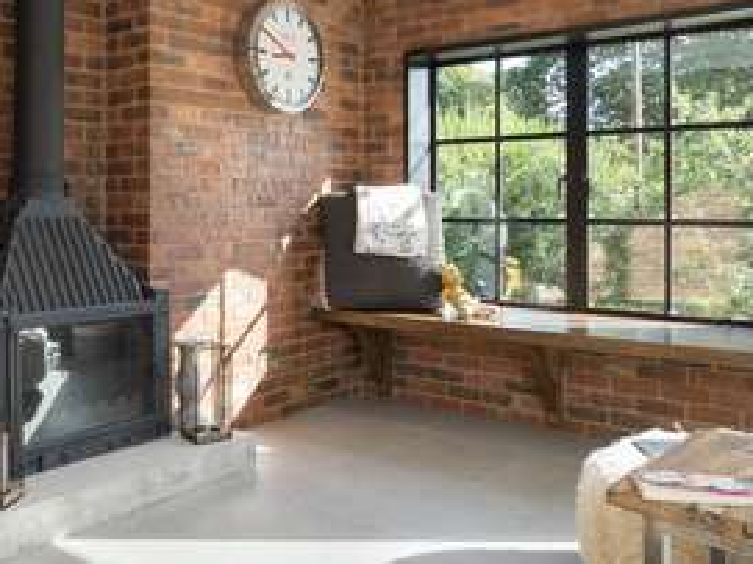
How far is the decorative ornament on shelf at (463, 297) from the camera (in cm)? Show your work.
Edge pixels: (442, 266), (494, 319)
True size ≈ 38.0 cm
Size in pixels = sqrt((494 - 442)^2 + (319 - 266)^2) = 74 px
Focal length ≈ 830 px
Distance from the camera = focal length * true size / size in pixels = 830 * 38.0 / 74 = 426.2 cm
